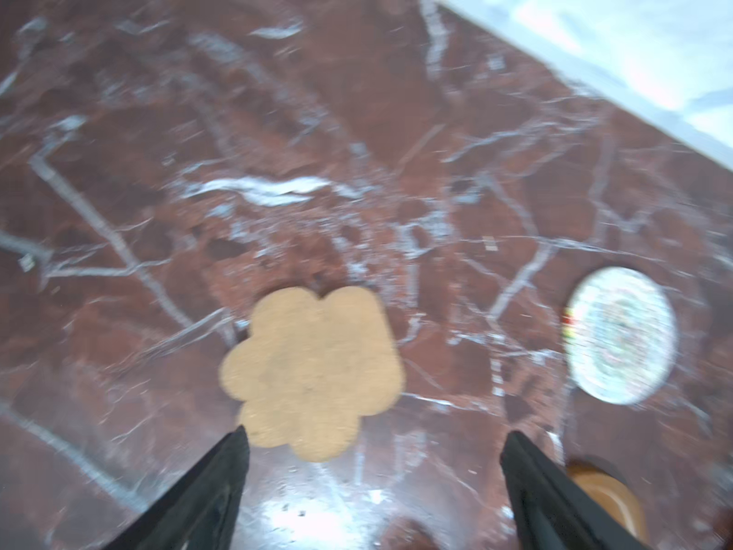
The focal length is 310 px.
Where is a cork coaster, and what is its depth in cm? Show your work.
Location: (313, 373)
Edge pixels: (275, 291), (351, 443)
Size in pixels = sqrt((351 - 275)^2 + (443 - 291)^2) = 170 px
Real size ≈ 11.6 cm
Distance from the camera = focal length * real size / size in pixels = 310 * 11.6 / 170 = 21.2 cm
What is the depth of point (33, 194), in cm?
20.1
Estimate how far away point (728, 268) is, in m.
0.29
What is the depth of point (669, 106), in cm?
30.5
